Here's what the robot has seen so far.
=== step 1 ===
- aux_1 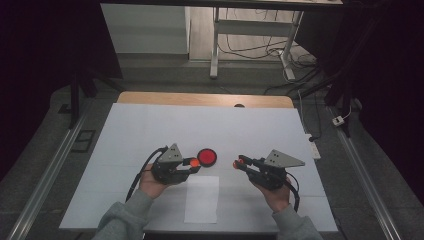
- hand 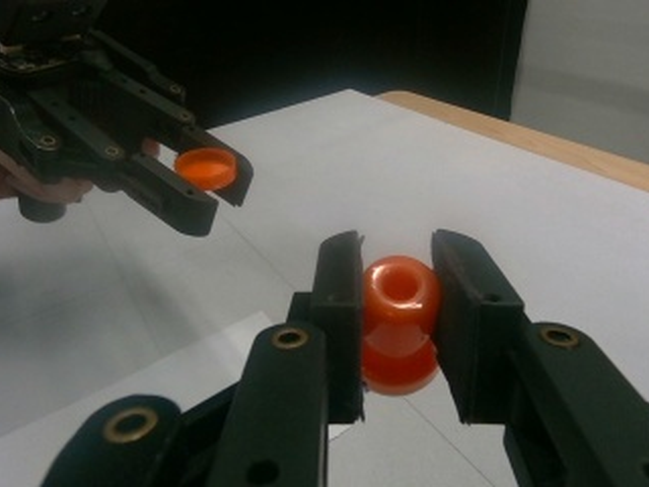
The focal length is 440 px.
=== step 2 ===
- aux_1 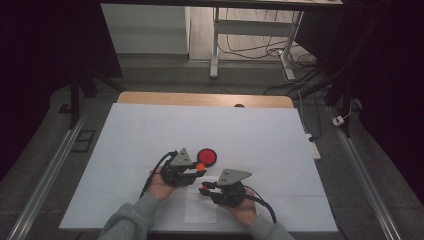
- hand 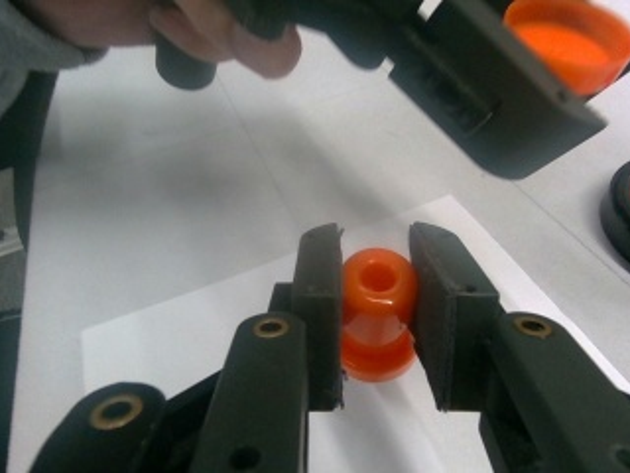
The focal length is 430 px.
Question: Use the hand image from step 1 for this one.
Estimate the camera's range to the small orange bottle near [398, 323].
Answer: about 88 mm

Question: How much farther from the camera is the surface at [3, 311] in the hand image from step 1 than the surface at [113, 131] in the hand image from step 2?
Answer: 78 mm

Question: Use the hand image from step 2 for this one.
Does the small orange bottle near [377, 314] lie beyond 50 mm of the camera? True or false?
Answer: true

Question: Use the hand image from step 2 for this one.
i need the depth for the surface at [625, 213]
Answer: about 145 mm

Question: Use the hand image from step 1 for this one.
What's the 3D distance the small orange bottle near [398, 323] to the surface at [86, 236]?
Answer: about 374 mm

